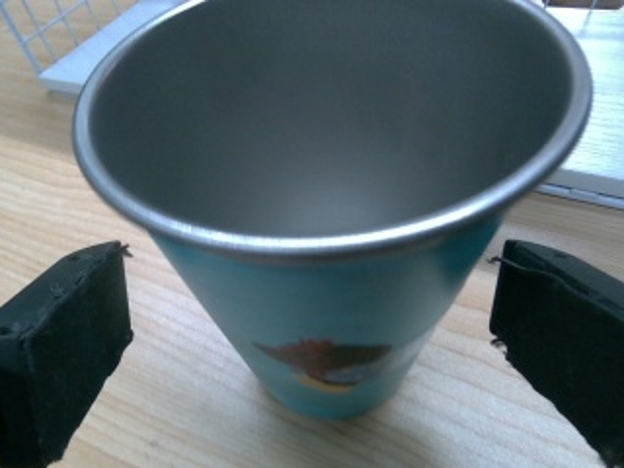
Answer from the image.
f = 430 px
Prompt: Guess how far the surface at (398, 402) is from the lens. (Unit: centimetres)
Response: 15 centimetres

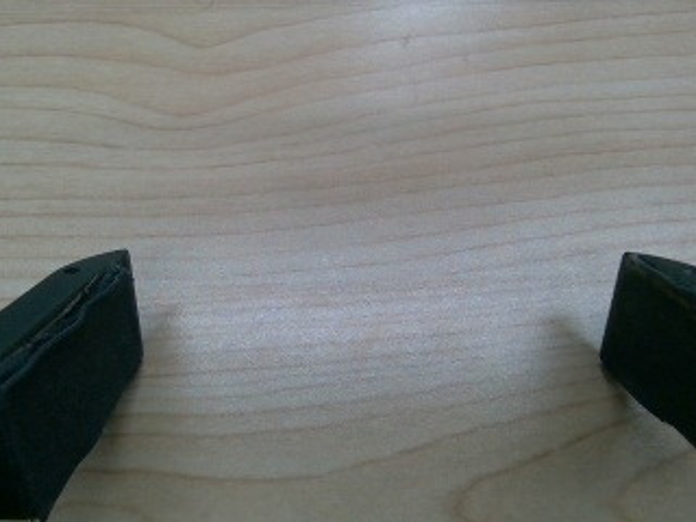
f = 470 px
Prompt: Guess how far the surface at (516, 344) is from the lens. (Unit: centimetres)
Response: 12 centimetres

